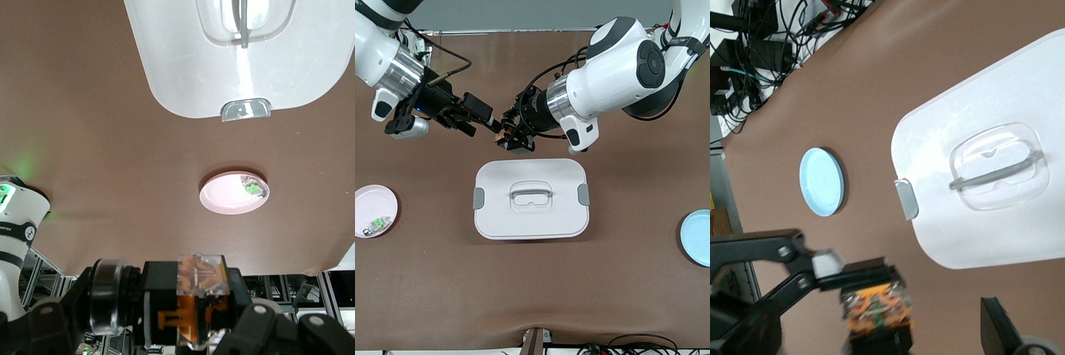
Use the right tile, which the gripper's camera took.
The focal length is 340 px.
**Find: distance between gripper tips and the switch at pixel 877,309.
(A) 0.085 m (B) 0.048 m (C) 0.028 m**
(A)

